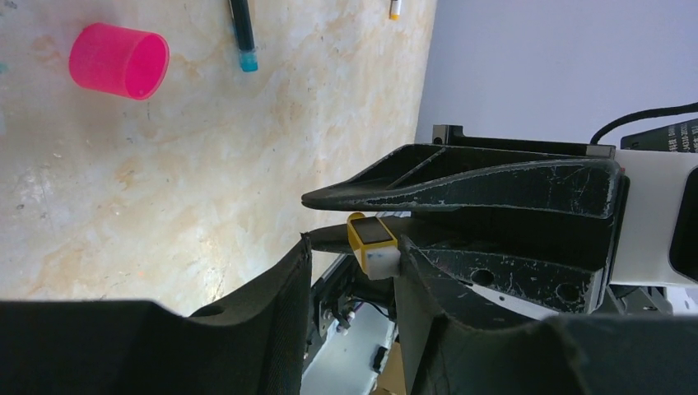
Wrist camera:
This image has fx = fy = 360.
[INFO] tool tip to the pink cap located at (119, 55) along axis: 3.7 cm
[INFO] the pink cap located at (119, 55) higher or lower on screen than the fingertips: higher
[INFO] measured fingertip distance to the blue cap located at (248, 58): 13.2 cm
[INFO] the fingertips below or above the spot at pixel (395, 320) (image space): above
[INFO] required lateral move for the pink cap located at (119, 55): left
